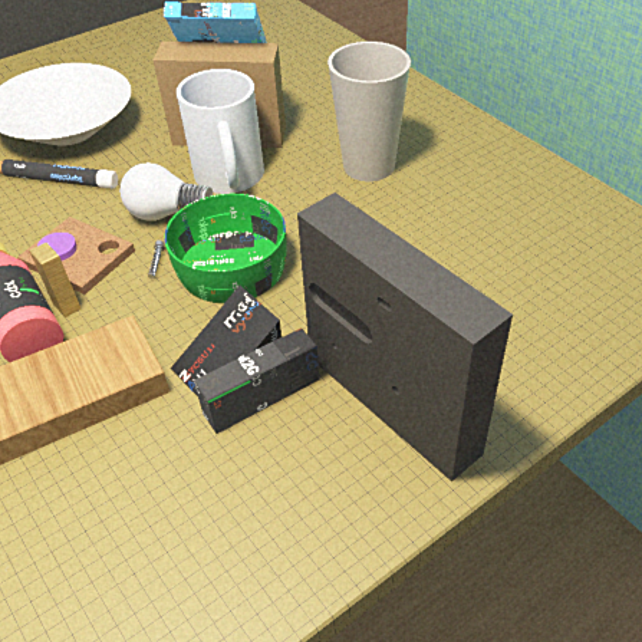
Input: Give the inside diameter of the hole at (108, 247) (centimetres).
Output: About 2 centimetres.
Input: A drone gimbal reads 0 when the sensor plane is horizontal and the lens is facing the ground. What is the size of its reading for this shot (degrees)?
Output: About 43°.
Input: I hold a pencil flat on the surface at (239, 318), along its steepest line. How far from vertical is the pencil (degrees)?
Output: About 60°.
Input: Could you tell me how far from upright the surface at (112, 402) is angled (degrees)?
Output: About 1°.
